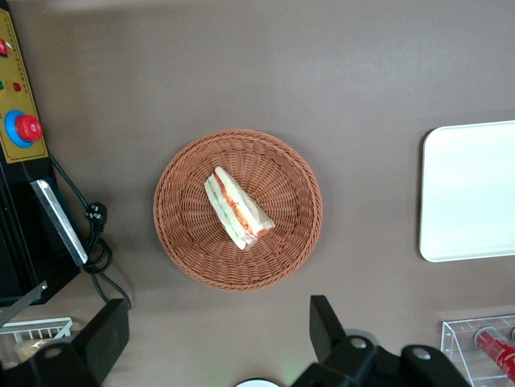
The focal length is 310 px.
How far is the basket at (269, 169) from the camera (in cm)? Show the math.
Actual span ~ 29.1 cm
Edge pixels: (154, 210), (322, 210)
Span in pixels = 322 - 154 = 168 px
Depth = focal length * actual span / span in pixels = 310 * 29.1 / 168 = 53.7 cm
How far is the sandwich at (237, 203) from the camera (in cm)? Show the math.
Actual span ~ 6.1 cm
Edge pixels: (220, 220), (247, 195)
Span in pixels = sqrt((247 - 220)**2 + (220 - 195)**2) = 37 px
Depth = focal length * actual span / span in pixels = 310 * 6.1 / 37 = 51.1 cm
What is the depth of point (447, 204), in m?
0.599
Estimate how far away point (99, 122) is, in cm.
55.3
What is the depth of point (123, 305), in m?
0.139
